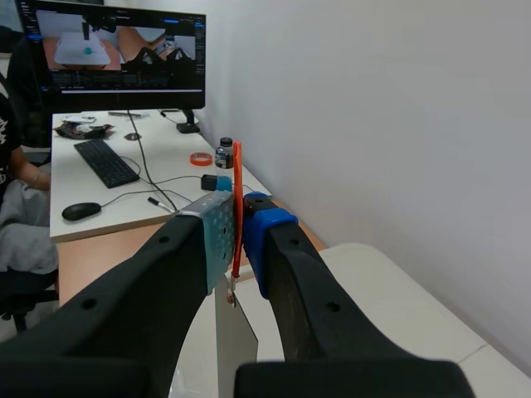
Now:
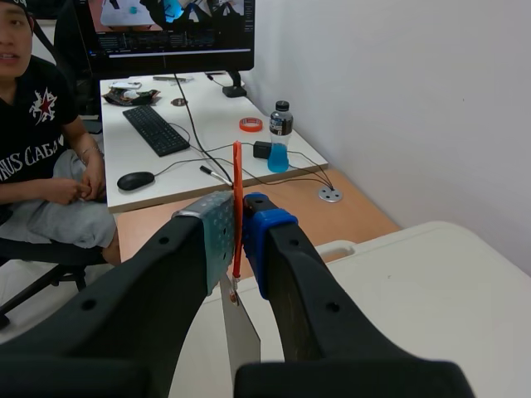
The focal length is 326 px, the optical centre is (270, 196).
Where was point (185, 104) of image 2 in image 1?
[137, 139]
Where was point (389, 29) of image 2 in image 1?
[316, 78]
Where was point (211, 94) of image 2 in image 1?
[165, 129]
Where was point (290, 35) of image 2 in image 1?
[238, 79]
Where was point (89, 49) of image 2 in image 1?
[41, 84]
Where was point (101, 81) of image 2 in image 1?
[54, 115]
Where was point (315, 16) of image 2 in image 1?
[258, 64]
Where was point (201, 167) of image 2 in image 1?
[149, 199]
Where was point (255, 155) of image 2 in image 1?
[202, 187]
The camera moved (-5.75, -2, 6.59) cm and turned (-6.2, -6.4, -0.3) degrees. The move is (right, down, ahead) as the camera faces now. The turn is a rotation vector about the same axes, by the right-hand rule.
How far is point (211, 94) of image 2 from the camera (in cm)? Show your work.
Same point in image 1: (165, 129)
Lens distortion: small
Corrected for the turn = (165, 129) rotated by (6.2, 6.4, 0.3) degrees = (202, 93)
Disparity in x = 202 − 211 = -9 px, too small to triangulate
Depth by eye ≈ 149.0 cm
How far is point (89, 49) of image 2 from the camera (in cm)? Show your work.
Same point in image 1: (41, 84)
Lens distortion: small
Corrected for the turn = (41, 84) rotated by (6.2, 6.4, 0.3) degrees = (84, 51)
Disparity in x = 84 − 89 = -5 px, too small to triangulate
Depth by eye ≈ 106.9 cm
